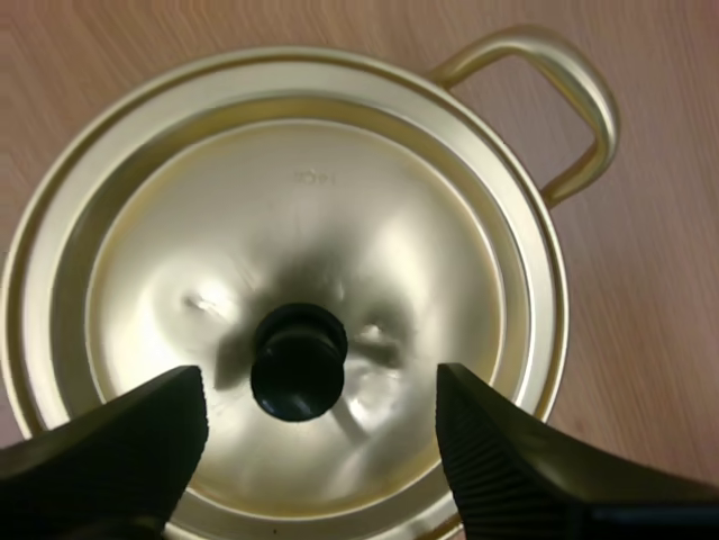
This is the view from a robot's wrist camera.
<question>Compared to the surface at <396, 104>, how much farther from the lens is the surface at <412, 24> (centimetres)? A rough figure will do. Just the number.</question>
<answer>6</answer>
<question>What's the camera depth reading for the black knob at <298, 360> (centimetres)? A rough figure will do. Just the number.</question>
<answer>11</answer>
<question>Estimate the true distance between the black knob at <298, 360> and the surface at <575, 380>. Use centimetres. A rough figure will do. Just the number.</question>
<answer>18</answer>
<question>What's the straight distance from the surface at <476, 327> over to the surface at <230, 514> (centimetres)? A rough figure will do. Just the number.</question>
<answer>10</answer>
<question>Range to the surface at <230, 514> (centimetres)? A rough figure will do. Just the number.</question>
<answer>14</answer>
